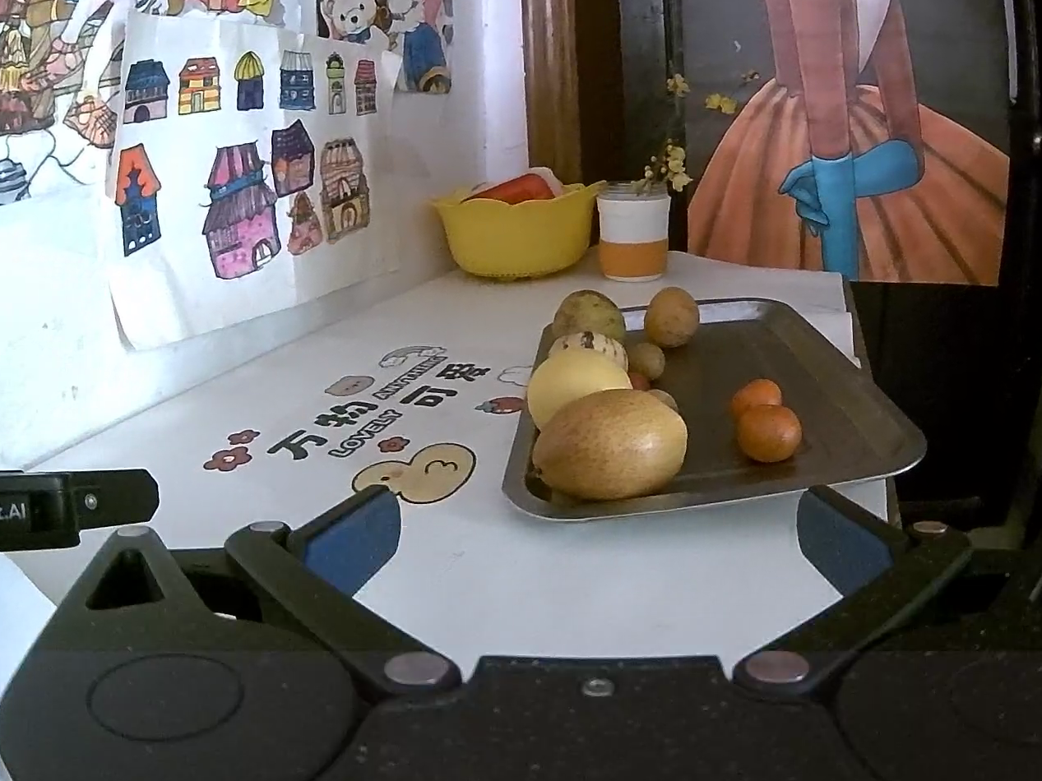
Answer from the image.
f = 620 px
Query: Distance of the rectangular metal tray from the lens? Use a full sentence.
Result: Along the camera's viewing axis, the rectangular metal tray is 0.305 metres out.
Query: What would you say the width of the yellow-green fruit @ x=612, y=445 is? Use a full sentence.
Result: From the image, the width of the yellow-green fruit @ x=612, y=445 is estimated at 0.066 metres.
Query: How wide is the small orange fruit @ x=766, y=431, so I know how far to open the claw? Use a full sentence.
Result: The span of the small orange fruit @ x=766, y=431 from edge to edge is 0.033 metres.
